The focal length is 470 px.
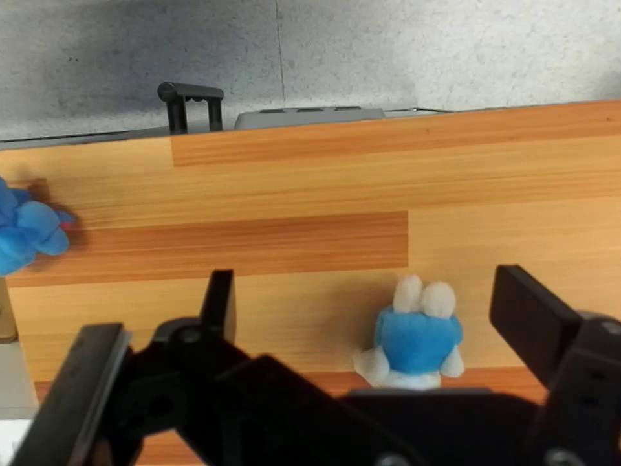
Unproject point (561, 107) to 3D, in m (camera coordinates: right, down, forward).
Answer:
(0.119, -0.060, 0.232)

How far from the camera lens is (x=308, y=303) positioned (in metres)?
0.26

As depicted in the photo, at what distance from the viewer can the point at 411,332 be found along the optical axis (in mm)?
241

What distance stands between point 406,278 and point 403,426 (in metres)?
0.17

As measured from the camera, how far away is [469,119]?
0.23 meters

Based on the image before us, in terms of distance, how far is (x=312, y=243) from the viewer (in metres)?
0.25

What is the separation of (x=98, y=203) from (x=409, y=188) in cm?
16.5

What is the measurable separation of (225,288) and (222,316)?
1.5 centimetres

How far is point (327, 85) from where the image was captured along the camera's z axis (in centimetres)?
79.7

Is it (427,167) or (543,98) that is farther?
(543,98)

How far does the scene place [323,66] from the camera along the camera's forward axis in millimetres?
790

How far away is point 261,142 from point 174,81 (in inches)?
25.22

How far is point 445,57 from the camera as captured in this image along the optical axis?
77.4 cm

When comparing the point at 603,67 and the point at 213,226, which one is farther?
the point at 603,67

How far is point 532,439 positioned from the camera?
0.247ft

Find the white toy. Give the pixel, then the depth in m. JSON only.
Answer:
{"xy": [417, 342], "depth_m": 0.240}

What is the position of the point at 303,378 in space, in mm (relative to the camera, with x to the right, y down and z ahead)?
(-1, 28, 92)
